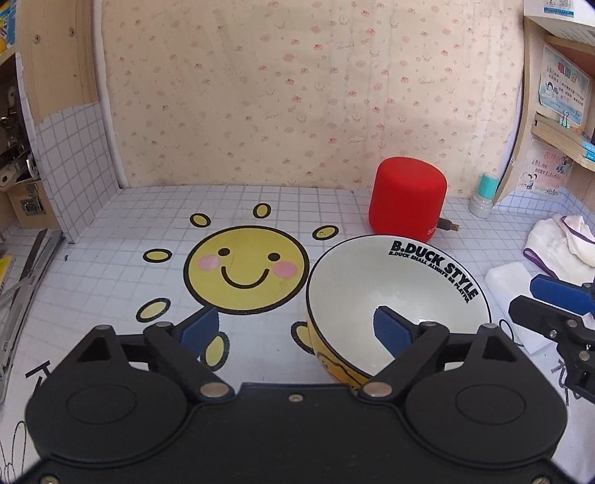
Input: Estimate how far from the lens the flat white block seen at (510,279) is.
Options: 22 centimetres | 42 centimetres
Output: 22 centimetres
Input: Estimate how far from the lens the bowl seen at (394,283) is.
Options: 2 centimetres | 5 centimetres | 19 centimetres | 10 centimetres
Output: 19 centimetres
Input: Estimate how far from the lens the surface at (224,136) is.
Options: 33 centimetres | 63 centimetres
Output: 33 centimetres
